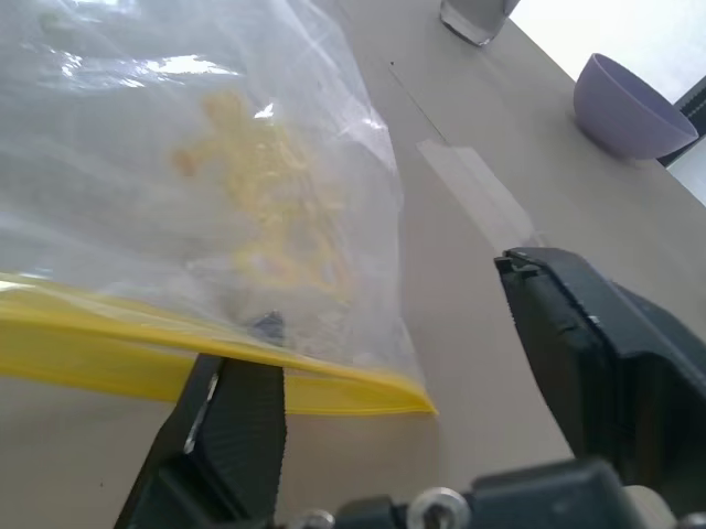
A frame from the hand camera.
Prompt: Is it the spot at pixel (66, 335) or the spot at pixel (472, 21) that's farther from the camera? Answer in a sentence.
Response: The spot at pixel (472, 21) is deeper.

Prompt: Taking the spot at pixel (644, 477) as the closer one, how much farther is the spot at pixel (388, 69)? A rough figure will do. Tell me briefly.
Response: Looks like 26 cm.

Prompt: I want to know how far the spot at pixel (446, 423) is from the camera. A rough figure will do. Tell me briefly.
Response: Approximately 15 cm.

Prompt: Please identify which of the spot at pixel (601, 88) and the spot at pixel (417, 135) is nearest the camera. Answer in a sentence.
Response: The spot at pixel (417, 135) is in front.

